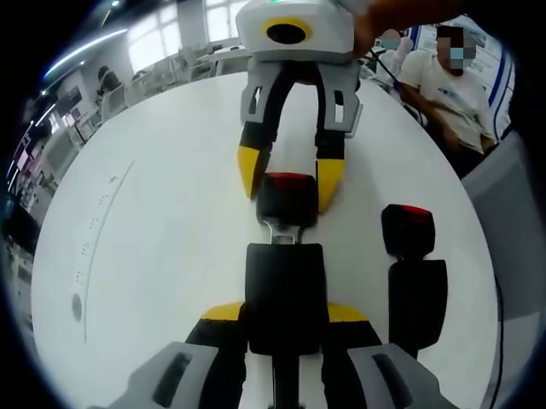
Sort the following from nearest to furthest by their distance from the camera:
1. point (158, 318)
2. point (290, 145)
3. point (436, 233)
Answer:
point (158, 318) < point (436, 233) < point (290, 145)

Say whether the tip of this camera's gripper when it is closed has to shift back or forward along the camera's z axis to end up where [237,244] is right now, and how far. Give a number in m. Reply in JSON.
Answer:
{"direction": "forward", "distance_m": 0.039}

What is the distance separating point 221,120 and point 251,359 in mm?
327

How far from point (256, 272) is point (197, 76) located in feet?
7.521

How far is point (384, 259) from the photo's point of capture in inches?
5.66

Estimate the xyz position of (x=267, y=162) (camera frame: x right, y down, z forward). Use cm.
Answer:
(-1.3, -5.6, 17.3)

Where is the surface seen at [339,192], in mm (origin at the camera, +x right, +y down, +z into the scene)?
(62, -28, 181)

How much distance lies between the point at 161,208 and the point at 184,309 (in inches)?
4.64

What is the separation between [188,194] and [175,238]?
5.4cm

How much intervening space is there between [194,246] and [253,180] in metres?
0.084

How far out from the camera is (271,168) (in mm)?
199

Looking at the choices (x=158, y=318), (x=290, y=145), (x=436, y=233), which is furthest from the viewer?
(x=290, y=145)

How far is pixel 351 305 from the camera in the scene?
126 mm

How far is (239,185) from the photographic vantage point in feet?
0.616

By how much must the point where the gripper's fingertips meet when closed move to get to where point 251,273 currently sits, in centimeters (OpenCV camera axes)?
(-2.2, -2.3, -0.7)

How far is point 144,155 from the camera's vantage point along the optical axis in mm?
234

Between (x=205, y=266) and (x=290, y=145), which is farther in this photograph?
(x=290, y=145)

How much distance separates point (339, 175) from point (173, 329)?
0.637ft

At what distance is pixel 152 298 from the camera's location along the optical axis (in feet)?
0.414

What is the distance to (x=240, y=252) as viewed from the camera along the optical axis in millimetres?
151

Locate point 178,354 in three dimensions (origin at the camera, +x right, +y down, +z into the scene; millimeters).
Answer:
(-40, 54, 47)

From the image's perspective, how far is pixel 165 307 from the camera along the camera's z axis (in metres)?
0.123

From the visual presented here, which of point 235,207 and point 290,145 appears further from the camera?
point 290,145

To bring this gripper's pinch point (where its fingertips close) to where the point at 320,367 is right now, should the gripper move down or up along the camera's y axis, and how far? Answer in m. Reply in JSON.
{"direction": "down", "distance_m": 0.056}

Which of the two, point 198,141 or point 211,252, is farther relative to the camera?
point 198,141

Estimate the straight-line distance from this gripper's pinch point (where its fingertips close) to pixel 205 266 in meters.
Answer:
0.077

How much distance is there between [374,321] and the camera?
0.117 metres
